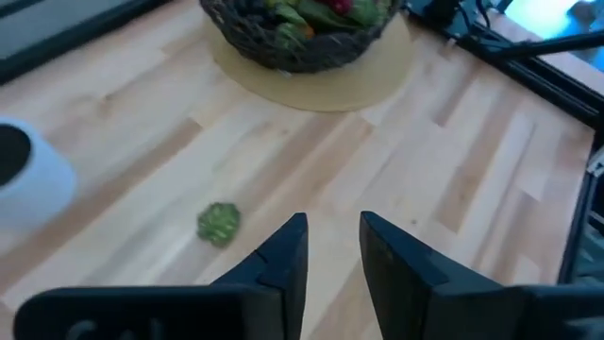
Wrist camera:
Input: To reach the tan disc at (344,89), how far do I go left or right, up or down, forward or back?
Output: right by 5.3 cm, then up by 1.4 cm, then forward by 41.4 cm
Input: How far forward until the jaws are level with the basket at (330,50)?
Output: around 34.6 cm
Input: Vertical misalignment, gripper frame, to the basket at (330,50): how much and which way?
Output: up by 7.0 cm
